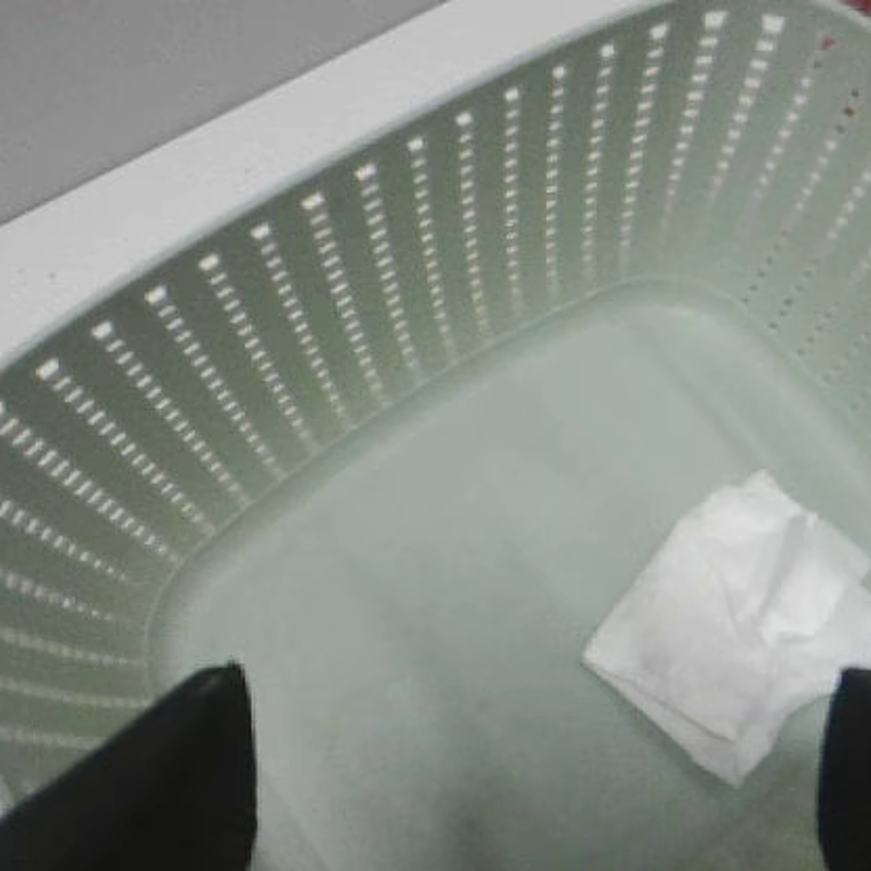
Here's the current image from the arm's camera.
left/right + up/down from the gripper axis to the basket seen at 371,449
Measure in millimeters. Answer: left by 57, down by 47
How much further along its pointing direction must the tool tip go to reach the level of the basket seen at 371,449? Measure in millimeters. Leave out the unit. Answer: 244
